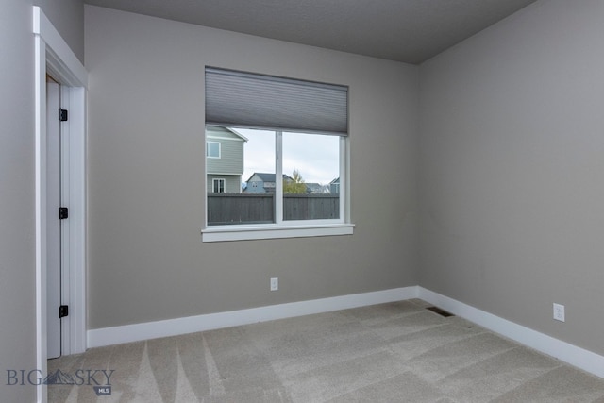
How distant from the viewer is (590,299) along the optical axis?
7.23 feet

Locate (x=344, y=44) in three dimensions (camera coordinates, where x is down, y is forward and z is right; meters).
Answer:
(-1.54, 3.18, 0.42)

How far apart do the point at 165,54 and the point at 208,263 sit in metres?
1.85

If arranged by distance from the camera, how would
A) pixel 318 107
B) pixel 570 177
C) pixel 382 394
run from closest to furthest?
pixel 382 394 → pixel 570 177 → pixel 318 107

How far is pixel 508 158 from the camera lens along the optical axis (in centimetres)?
273

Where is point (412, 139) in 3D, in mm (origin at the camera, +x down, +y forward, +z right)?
(-718, 3723, 1278)

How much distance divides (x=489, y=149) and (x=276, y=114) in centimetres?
198

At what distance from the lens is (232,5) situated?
2516mm

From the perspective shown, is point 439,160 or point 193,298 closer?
point 193,298

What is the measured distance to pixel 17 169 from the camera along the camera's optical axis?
1539 mm

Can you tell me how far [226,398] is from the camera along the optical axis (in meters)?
1.92

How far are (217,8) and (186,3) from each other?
0.23 m

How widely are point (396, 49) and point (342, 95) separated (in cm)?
70

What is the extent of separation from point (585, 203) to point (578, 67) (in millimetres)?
945

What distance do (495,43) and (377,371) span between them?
9.34 ft

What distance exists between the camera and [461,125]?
3.18 metres

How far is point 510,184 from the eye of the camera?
2.72 meters

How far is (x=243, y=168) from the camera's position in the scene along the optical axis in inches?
123

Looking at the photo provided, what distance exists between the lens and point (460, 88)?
10.4 ft

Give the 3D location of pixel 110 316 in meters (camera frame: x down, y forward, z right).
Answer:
(0.94, 2.64, -1.56)

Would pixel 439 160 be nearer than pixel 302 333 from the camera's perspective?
No

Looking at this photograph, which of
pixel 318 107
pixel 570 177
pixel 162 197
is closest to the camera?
pixel 570 177

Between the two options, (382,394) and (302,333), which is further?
(302,333)
